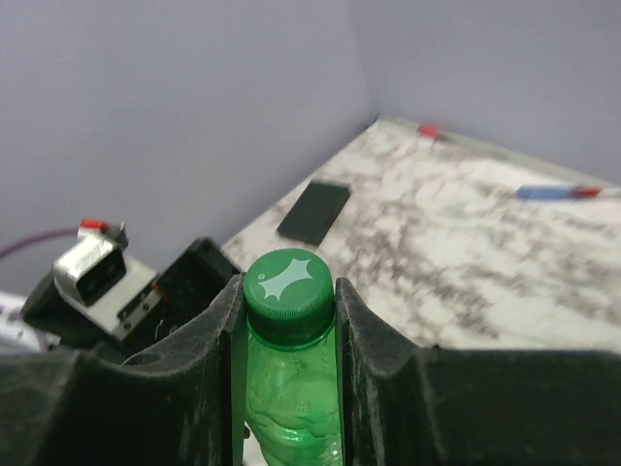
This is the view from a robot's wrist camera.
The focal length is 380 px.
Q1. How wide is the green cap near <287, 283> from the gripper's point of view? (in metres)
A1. 0.027 metres.

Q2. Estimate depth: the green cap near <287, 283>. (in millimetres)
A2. 119 millimetres.

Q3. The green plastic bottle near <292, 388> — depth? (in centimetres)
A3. 13.2 centimetres.

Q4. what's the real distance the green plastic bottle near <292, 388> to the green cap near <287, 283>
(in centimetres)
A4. 4.1 centimetres.

